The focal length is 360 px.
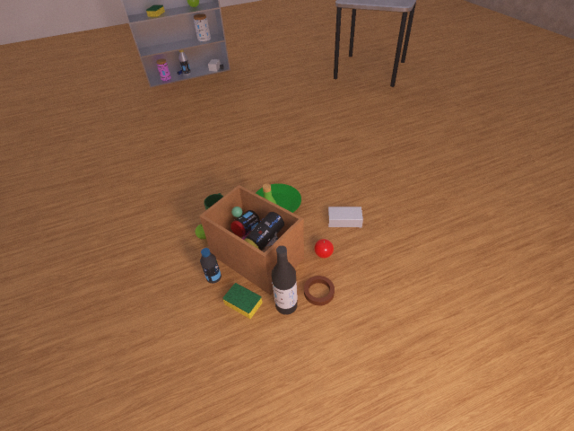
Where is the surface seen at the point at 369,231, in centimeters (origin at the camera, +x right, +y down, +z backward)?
(33.5, 6.3, -144.2)

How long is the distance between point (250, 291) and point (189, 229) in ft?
1.448

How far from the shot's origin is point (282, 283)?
106.7 centimetres

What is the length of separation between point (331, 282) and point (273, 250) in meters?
0.269

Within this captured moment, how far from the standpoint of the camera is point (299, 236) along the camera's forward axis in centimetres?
123.9

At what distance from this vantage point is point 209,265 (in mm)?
1225

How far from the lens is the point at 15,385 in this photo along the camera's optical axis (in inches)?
42.39

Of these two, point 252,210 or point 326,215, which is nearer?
point 252,210

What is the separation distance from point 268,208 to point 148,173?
0.808 m

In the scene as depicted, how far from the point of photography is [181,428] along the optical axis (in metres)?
0.975

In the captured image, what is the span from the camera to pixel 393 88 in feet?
7.454

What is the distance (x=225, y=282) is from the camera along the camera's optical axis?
1302 millimetres

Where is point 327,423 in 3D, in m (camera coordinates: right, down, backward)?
(0.111, 0.563, -0.968)

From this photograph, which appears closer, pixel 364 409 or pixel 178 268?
pixel 364 409

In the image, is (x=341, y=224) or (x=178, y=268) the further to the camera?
(x=341, y=224)

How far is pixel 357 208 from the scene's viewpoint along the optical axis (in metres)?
1.470

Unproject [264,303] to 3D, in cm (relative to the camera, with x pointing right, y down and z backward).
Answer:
(-7.9, 30.3, -123.5)

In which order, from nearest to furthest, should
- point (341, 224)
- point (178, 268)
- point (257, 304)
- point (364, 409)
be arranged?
point (364, 409) → point (257, 304) → point (178, 268) → point (341, 224)

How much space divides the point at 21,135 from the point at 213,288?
5.500ft

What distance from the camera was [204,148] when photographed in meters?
1.901

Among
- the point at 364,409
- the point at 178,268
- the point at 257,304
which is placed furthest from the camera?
the point at 178,268

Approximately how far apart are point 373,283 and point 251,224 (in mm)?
486

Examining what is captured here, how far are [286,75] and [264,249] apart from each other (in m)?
1.650
